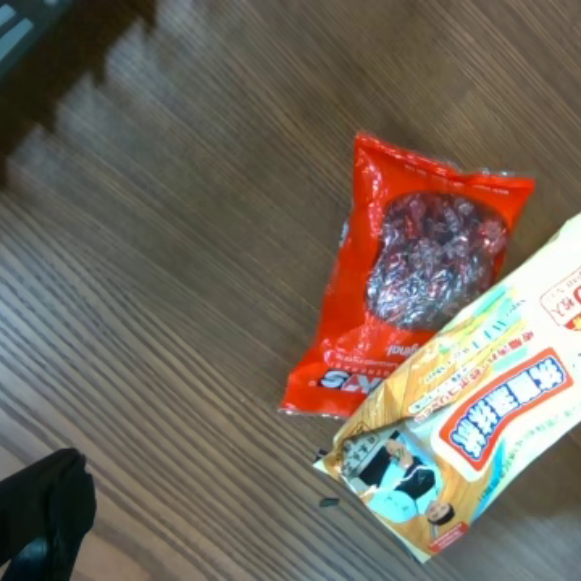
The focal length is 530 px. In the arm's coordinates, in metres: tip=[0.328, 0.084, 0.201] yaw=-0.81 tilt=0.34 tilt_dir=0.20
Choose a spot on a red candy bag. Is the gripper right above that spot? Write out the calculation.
Red candy bag: pixel (434, 217)
Spot straight below the gripper: (285, 289)
Gap right in the image: about 0.077 m
Gap up in the image: about 0.042 m
Image right, in the arm's axes = (cos(yaw), sin(yaw)) = (cos(-0.81), sin(-0.81)) = (0.689, -0.724)
Image up, in the arm's axes = (-sin(yaw), cos(yaw)) = (0.724, 0.689)
Move = gap right * image right + gap up * image up = 0.077 * (0.689, -0.724) + 0.042 * (0.724, 0.689) = (0.083, -0.027) m
Target = tip + move = (0.328, 0.084) + (0.083, -0.027) = (0.411, 0.057) m
Distance to move = sqrt(0.083^2 + (-0.027)^2) = 0.087 m
Lined up (within 0.02 m)? 0.087 >= 0.02, so no
